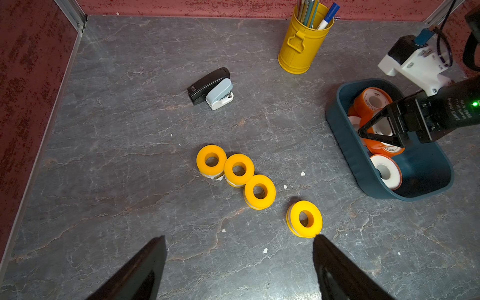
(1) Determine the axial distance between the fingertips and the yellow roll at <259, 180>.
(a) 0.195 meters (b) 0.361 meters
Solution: (a) 0.195 meters
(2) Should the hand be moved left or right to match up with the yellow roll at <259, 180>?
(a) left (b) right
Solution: (b) right
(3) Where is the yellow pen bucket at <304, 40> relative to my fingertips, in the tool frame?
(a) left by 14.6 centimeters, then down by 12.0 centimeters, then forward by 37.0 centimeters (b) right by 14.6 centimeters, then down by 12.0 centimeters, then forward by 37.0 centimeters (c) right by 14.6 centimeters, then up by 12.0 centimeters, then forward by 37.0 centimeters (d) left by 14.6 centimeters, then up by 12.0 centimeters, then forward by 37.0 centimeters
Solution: (c) right by 14.6 centimeters, then up by 12.0 centimeters, then forward by 37.0 centimeters
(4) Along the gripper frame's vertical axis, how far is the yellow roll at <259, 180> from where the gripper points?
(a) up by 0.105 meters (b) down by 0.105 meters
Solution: (b) down by 0.105 meters
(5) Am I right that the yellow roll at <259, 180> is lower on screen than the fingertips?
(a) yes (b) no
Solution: (b) no
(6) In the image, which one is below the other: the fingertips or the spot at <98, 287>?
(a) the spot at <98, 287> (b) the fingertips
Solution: (a) the spot at <98, 287>
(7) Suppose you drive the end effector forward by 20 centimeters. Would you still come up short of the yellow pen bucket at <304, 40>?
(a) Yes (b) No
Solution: (a) Yes
